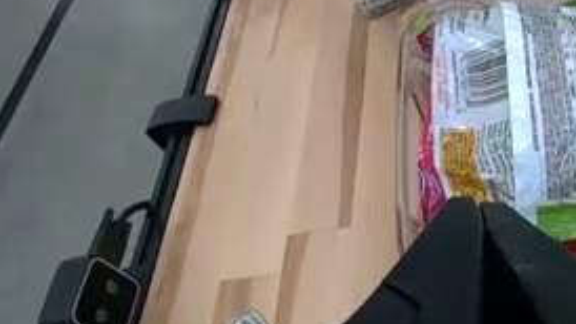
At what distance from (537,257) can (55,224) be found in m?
2.02

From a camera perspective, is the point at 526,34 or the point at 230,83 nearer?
the point at 526,34

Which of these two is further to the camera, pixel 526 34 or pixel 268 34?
pixel 268 34

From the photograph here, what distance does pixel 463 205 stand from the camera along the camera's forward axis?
0.10m

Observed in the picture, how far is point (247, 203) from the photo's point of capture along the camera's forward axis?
1.587ft

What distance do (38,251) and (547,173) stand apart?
6.190 feet

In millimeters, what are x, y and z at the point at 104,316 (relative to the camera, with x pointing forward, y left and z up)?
(441, 106, -91)

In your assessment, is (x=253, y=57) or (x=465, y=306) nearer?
(x=465, y=306)

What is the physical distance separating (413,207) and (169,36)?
2.07m

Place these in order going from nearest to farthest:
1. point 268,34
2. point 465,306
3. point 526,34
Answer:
1. point 465,306
2. point 526,34
3. point 268,34

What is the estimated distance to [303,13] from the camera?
22.84 inches

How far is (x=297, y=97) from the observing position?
52.1cm

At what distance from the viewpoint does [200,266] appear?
47.0cm

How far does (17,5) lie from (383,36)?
2.68 metres

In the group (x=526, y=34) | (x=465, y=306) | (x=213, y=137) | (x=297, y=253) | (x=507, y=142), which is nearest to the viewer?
(x=465, y=306)

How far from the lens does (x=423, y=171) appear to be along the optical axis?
0.887 ft

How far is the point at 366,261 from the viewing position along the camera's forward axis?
410mm

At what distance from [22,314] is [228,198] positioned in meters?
1.52

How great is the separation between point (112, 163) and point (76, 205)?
0.14 meters

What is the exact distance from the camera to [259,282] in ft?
1.44

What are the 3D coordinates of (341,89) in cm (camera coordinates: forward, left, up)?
(50.5, -4.1, 5.4)

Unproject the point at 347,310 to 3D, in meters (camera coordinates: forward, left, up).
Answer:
(0.398, -0.036, -0.084)

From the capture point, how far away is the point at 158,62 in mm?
2229
